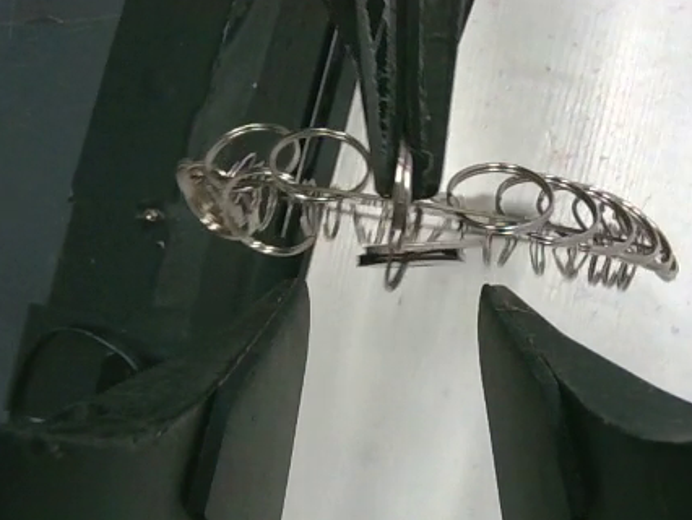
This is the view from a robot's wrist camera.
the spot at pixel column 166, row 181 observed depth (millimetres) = 395
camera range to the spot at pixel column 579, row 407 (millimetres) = 77
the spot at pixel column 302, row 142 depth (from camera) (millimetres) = 383
